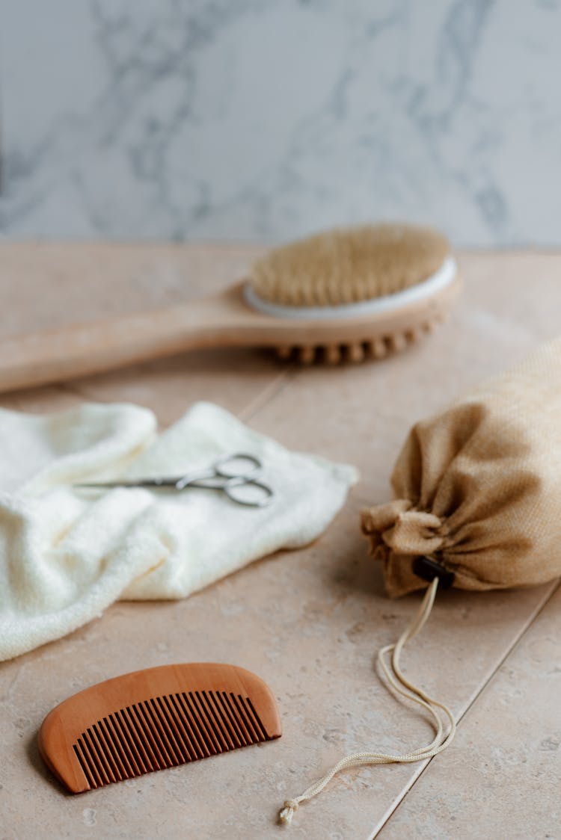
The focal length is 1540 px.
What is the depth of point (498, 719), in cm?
62.1
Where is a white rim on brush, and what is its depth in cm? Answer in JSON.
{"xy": [363, 305], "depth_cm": 84.2}
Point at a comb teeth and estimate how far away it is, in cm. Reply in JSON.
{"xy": [167, 734], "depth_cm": 61.1}
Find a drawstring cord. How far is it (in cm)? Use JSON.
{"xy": [405, 691], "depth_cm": 63.3}
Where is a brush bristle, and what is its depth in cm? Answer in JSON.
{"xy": [348, 264], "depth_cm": 87.0}
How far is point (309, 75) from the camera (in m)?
0.945
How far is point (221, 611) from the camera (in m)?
0.677
